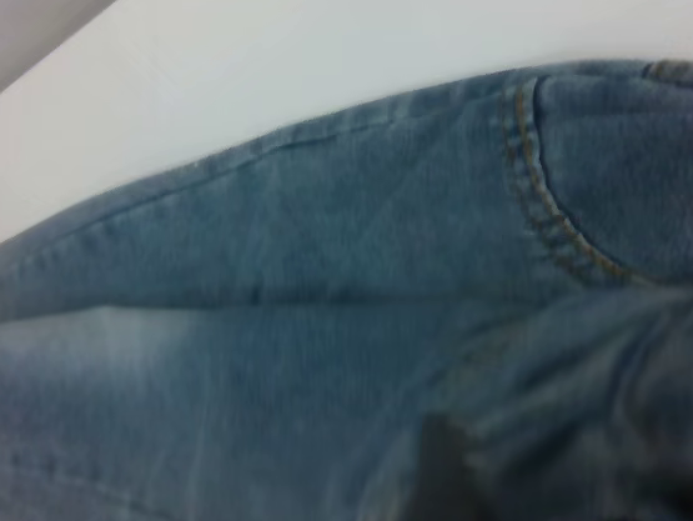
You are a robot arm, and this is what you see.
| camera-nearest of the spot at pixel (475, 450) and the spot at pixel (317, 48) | The spot at pixel (475, 450). |
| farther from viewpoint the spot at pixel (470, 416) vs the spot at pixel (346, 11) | The spot at pixel (346, 11). |
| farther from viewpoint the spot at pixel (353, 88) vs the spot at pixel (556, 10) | The spot at pixel (353, 88). |
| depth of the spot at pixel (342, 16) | 33.0 cm. |
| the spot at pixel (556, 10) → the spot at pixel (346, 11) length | 9.8 cm. |
